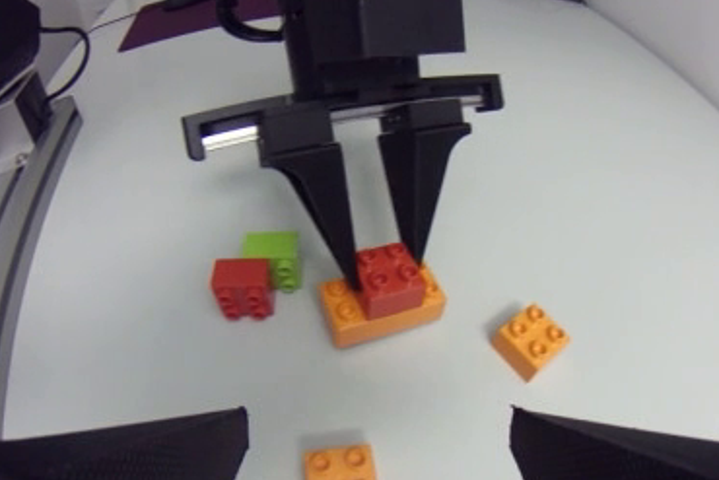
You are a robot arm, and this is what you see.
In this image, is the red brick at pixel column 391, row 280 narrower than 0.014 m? No
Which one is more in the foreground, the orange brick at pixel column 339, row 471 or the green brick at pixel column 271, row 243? The orange brick
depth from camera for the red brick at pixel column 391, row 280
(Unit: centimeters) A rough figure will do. 22 cm
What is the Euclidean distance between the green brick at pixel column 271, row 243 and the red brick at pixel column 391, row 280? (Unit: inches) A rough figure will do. 3 in
